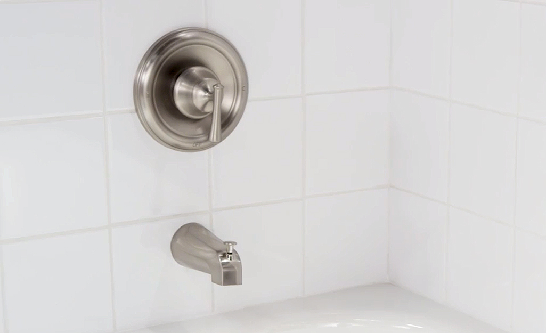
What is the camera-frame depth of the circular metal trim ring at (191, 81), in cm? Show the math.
Opposite edges: (191, 27), (191, 152)
Physical size parallel to the image plane ≈ 17.6 cm
Apparent size = 152 - 27 = 125 px
Focal length ≈ 1500 px
Distance = focal length * physical size / apparent size = 1500 * 17.6 / 125 = 211.2 cm
